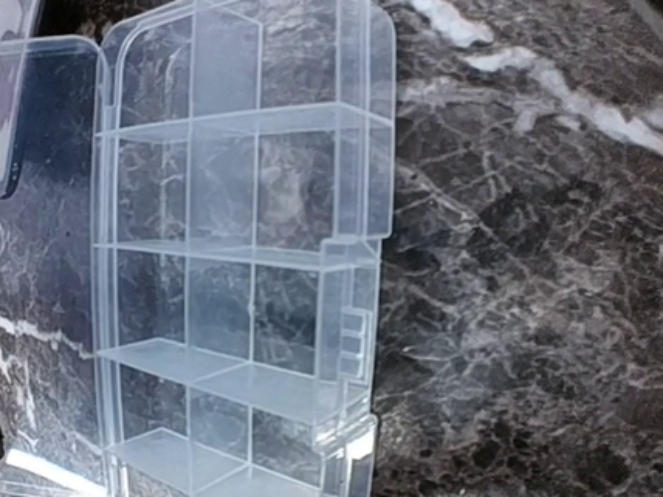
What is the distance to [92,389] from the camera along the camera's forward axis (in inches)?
5.77

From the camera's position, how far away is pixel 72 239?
148 millimetres

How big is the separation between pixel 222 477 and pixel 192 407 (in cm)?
1.9

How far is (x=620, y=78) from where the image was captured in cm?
7.4

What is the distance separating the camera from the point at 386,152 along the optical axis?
0.305 feet

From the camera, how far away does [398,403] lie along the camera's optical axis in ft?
0.314

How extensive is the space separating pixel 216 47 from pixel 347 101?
41mm

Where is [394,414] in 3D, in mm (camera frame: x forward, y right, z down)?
(96, 12, 31)

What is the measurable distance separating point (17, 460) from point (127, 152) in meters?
0.153

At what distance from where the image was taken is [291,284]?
0.348ft

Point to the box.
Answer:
[237,251]

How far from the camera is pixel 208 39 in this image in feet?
0.360

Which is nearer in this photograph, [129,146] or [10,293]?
[129,146]

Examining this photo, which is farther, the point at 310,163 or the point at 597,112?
the point at 310,163

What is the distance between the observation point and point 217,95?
0.111 m

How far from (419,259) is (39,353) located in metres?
0.141

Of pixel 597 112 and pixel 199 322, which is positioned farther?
pixel 199 322

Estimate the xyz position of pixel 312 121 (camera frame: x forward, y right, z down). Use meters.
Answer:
(0.100, -0.003, -0.024)
